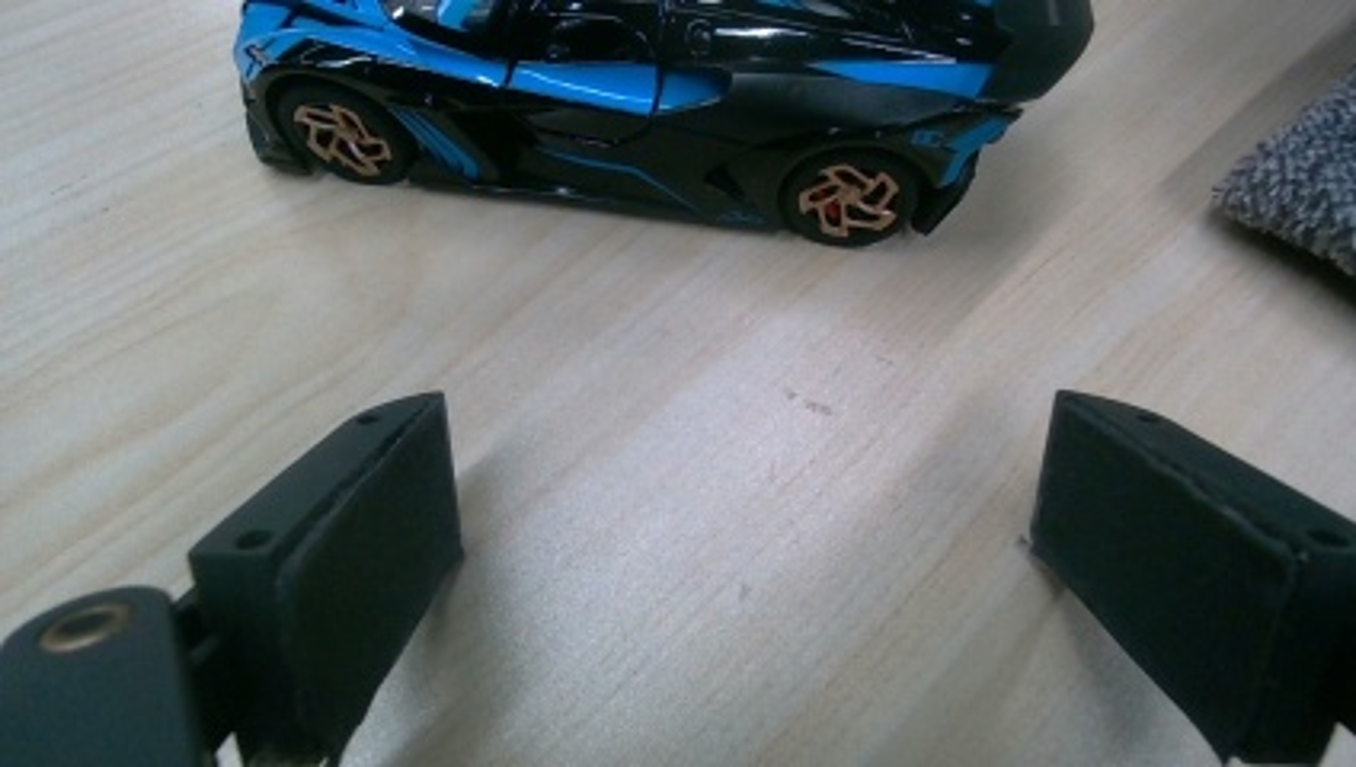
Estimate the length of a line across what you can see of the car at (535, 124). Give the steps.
Actual size ≈ 13.1 cm
Edges: (247, 124), (1012, 124)
Apparent size = 1012 − 247 = 765 px
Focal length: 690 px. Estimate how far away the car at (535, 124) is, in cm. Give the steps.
Distance from the camera = focal length × actual size ÷ apparent size = 690 × 13.1 ÷ 765 = 11.8 cm
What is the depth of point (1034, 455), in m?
0.105
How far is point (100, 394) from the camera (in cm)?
10.9
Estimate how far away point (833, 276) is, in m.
0.121
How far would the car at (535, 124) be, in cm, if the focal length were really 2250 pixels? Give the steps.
Distance from the camera = focal length × actual size ÷ apparent size = 2250 × 13.1 ÷ 765 = 38.5 cm
